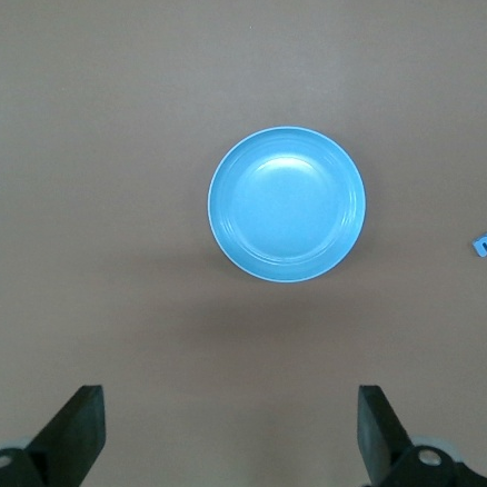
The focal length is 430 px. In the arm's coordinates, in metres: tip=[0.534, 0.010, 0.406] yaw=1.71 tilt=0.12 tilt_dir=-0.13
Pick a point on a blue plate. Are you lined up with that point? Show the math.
Blue plate: pixel (285, 204)
Going straight down, the gripper lands at: (261, 216)
Error right in the image ≈ 0.030 m
Error up in the image ≈ 0.015 m
Image right, in the arm's axes = (cos(yaw), sin(yaw)) = (cos(1.71), sin(1.71)) = (-0.139, 0.990)
Image up, in the arm's axes = (-sin(yaw), cos(yaw)) = (-0.990, -0.139)
Move = error right * image right + error up * image up = 0.030 * (-0.139, 0.990) + 0.015 * (-0.990, -0.139) = (-0.019, 0.028) m
Target = tip + move = (0.534, 0.010) + (-0.019, 0.028) = (0.515, 0.038) m
Length of the move = sqrt((-0.019)^2 + 0.028^2) = 0.034 m
Lined up (within 0.02 m)? 0.034 >= 0.02, so no
